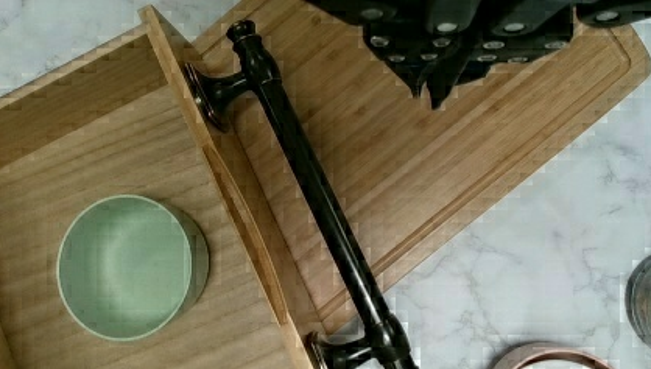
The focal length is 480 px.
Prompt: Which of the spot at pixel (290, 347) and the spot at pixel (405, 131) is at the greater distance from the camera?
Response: The spot at pixel (405, 131)

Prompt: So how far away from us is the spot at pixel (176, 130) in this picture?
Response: 44.3 cm

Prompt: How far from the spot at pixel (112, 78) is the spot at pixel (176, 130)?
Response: 6.8 cm

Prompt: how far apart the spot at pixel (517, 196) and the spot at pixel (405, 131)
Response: 11.6 cm

